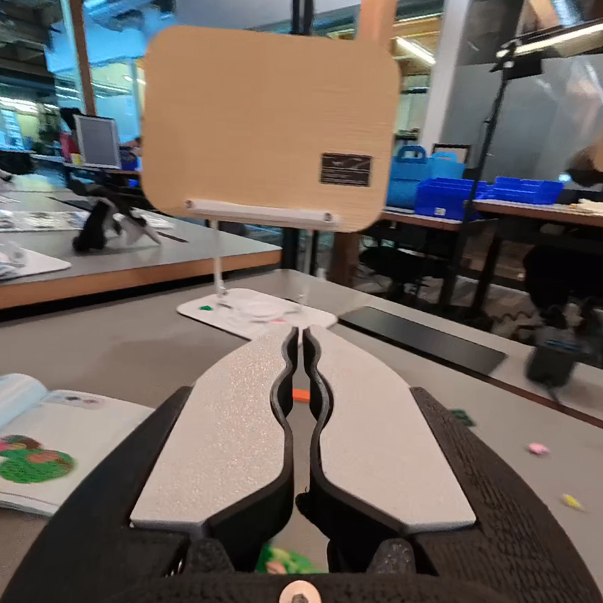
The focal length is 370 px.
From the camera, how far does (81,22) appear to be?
17.828 feet

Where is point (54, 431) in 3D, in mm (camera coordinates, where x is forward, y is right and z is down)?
(300, -211, 113)

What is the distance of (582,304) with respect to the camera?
1.419 metres

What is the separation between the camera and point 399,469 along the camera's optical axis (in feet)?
0.228

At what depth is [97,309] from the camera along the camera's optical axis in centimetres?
57.2

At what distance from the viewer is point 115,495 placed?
64mm

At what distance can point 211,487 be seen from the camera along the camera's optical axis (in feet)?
0.216

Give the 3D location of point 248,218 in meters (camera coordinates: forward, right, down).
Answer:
(0.528, -0.073, -0.109)

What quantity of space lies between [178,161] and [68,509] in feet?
1.772

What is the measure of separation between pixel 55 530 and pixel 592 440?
0.465 meters

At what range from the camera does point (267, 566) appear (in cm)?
20.9

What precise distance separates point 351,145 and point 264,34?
0.176 m

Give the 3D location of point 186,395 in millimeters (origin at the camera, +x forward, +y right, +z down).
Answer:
(90, -29, 24)

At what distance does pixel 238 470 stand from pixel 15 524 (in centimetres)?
26.1

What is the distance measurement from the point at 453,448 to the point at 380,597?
3.8 centimetres

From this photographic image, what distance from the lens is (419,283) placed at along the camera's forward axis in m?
2.038

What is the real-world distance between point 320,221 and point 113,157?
280.1 cm

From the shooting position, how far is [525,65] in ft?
4.598
